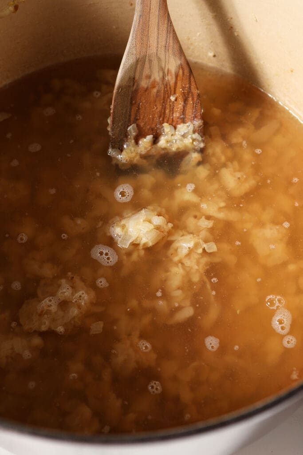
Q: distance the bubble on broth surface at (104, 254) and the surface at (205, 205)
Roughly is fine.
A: About 68 millimetres.
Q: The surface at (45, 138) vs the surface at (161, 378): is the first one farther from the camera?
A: Yes
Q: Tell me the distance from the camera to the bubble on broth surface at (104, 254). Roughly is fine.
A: That's 446 millimetres.
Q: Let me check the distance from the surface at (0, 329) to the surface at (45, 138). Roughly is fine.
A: Estimated: 130 millimetres.
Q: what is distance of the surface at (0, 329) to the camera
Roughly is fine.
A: 423 millimetres or so.
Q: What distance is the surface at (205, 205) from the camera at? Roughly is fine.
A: The camera is 462 millimetres from the surface at (205, 205).
